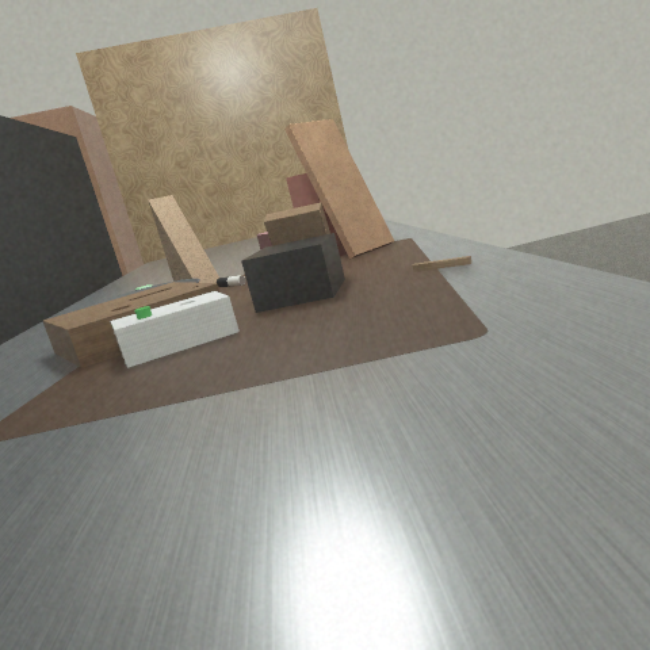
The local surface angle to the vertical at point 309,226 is 17°.
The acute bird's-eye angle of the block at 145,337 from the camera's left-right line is 23°.
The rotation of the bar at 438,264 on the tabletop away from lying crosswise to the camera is 28°.
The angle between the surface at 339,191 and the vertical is 20°.
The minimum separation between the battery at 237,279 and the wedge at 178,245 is 4.2 cm.
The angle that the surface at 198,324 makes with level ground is 90°.
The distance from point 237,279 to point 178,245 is 14.7 cm.
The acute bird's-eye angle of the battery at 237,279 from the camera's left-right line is 39°.
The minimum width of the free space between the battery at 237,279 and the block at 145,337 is 24.7 cm.
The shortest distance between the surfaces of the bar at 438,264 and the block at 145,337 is 21.1 cm.
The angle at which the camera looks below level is 14°.
